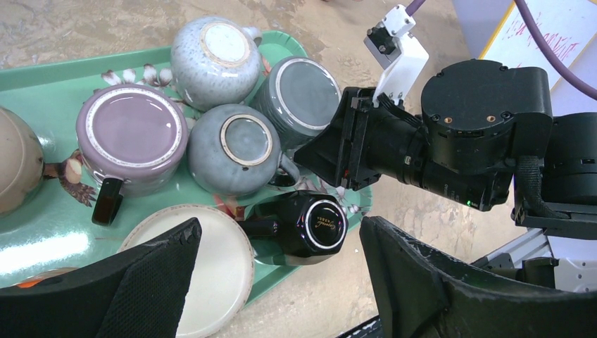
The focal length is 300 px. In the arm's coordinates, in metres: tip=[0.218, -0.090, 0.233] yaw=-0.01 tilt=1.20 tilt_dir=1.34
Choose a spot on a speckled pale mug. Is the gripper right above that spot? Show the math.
Speckled pale mug: at (214, 54)
Where the gripper would land: (223, 239)
Error right in the picture: about -0.020 m
Error up in the picture: about 0.181 m
Picture right, in the arm's axes = (cos(yaw), sin(yaw)) = (cos(-0.01), sin(-0.01)) = (1.000, -0.010)
Picture up, in the arm's axes = (-sin(yaw), cos(yaw)) = (0.010, 1.000)
Move = error right * picture right + error up * picture up = -0.020 * (1.000, -0.010) + 0.181 * (0.010, 1.000) = (-0.018, 0.181) m
New position = tip + move = (0.218, -0.090) + (-0.018, 0.181) = (0.200, 0.091) m
Distance to move = sqrt((-0.018)^2 + 0.181^2) = 0.182 m
Lined up (within 0.02 m)? 0.182 >= 0.02, so no
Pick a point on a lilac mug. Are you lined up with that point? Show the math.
Lilac mug: at (131, 123)
Where the gripper would land: (223, 239)
Error right in the picture: about -0.078 m
Error up in the picture: about 0.090 m
Picture right, in the arm's axes = (cos(yaw), sin(yaw)) = (cos(-0.01), sin(-0.01)) = (1.000, -0.010)
Picture up, in the arm's axes = (-sin(yaw), cos(yaw)) = (0.010, 1.000)
Move = error right * picture right + error up * picture up = -0.078 * (1.000, -0.010) + 0.090 * (0.010, 1.000) = (-0.077, 0.091) m
New position = tip + move = (0.218, -0.090) + (-0.077, 0.091) = (0.141, 0.001) m
Distance to move = sqrt((-0.077)^2 + 0.091^2) = 0.119 m
Lined up (within 0.02 m)? 0.119 >= 0.02, so no
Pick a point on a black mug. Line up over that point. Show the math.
Black mug: at (295, 225)
Where the gripper would land: (223, 239)
Error right in the picture: about 0.068 m
Error up in the picture: about 0.017 m
Picture right, in the arm's axes = (cos(yaw), sin(yaw)) = (cos(-0.01), sin(-0.01)) = (1.000, -0.010)
Picture up, in the arm's axes = (-sin(yaw), cos(yaw)) = (0.010, 1.000)
Move = error right * picture right + error up * picture up = 0.068 * (1.000, -0.010) + 0.017 * (0.010, 1.000) = (0.068, 0.016) m
New position = tip + move = (0.218, -0.090) + (0.068, 0.016) = (0.286, -0.074) m
Distance to move = sqrt(0.068^2 + 0.016^2) = 0.070 m
Lined up already (within 0.02 m)? 0.070 >= 0.02, so no
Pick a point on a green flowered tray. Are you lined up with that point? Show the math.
Green flowered tray: at (53, 239)
Where the gripper would land: (223, 239)
Error right in the picture: about -0.125 m
Error up in the picture: about 0.002 m
Picture right, in the arm's axes = (cos(yaw), sin(yaw)) = (cos(-0.01), sin(-0.01)) = (1.000, -0.010)
Picture up, in the arm's axes = (-sin(yaw), cos(yaw)) = (0.010, 1.000)
Move = error right * picture right + error up * picture up = -0.125 * (1.000, -0.010) + 0.002 * (0.010, 1.000) = (-0.125, 0.003) m
New position = tip + move = (0.218, -0.090) + (-0.125, 0.003) = (0.093, -0.087) m
Distance to move = sqrt((-0.125)^2 + 0.003^2) = 0.125 m
Lined up (within 0.02 m)? 0.125 >= 0.02, so no
